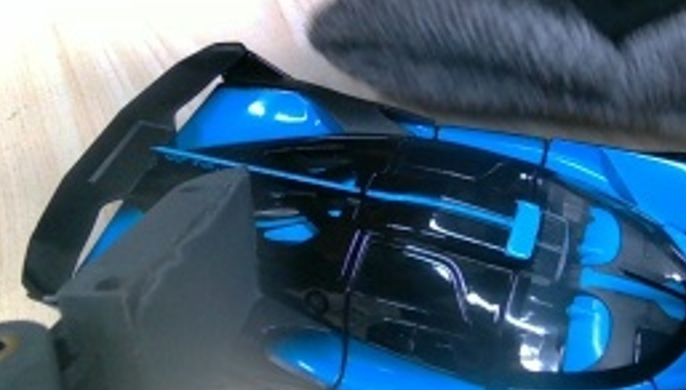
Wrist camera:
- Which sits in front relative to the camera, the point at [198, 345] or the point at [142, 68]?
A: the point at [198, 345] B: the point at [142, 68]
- A
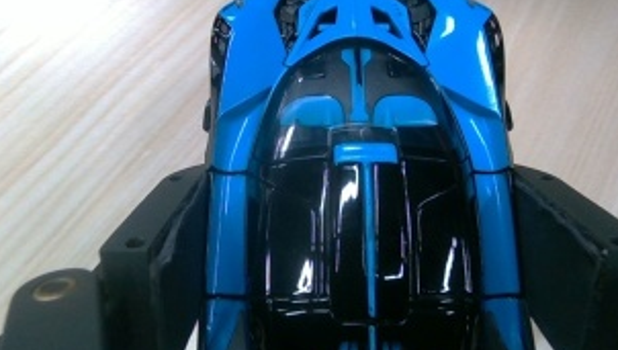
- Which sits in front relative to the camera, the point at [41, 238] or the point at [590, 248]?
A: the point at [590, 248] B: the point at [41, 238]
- A
